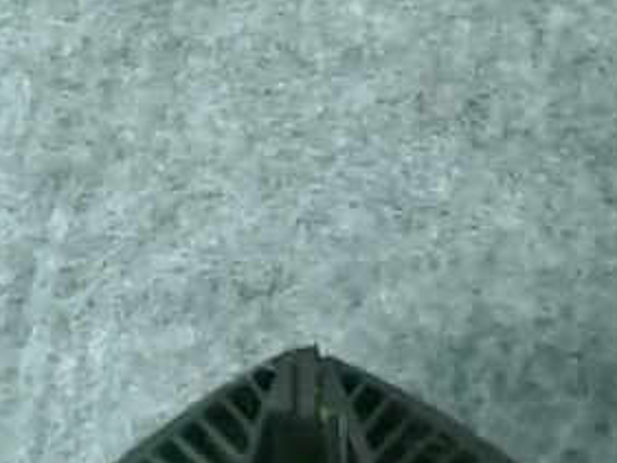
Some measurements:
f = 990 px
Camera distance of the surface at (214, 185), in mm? 184 mm
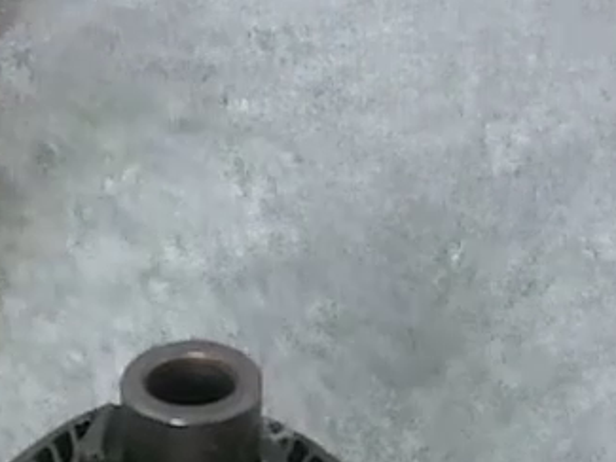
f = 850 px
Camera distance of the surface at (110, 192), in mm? 330 mm
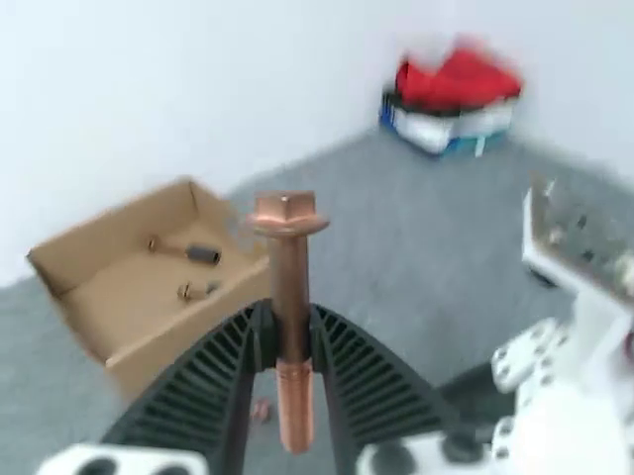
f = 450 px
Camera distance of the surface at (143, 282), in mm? 490 mm
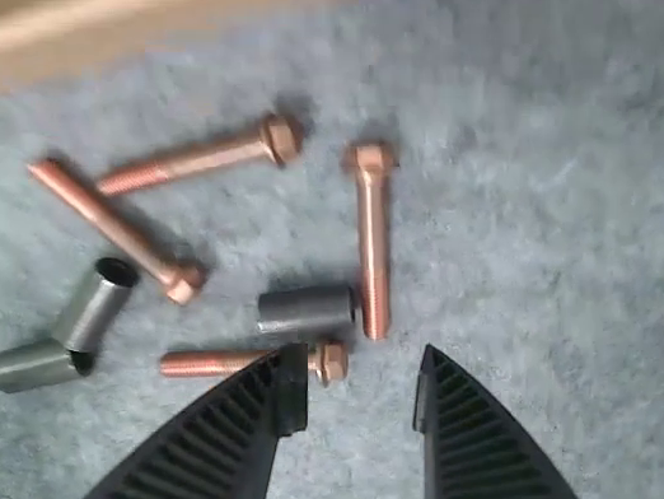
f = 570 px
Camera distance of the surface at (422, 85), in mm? 196 mm
